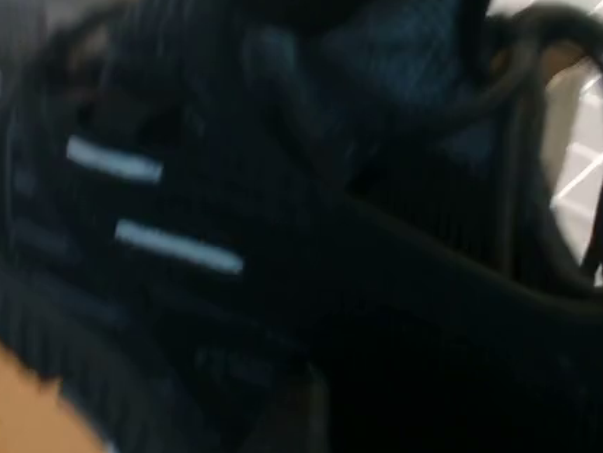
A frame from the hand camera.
[request] Of the point at (305, 39) and the point at (591, 136), which one is farther from the camera?
[reply] point at (591, 136)
[request] At what distance from the camera does the point at (202, 265) appear, in centimeters?
[reply] 13.2
[request] Is it the point at (331, 219) or the point at (68, 124) that's farther from the camera?
[reply] point at (68, 124)
[request] Depth estimate for the point at (125, 356), please. Answer in centimeters.
[reply] 14.3
[request] How far does the point at (122, 354) lie from the point of view of this shot, in centimeters?
[reply] 14.3
[request] Now find how far the point at (591, 136) is from the point at (202, 265). Answer in centimeters.
[reply] 39.4
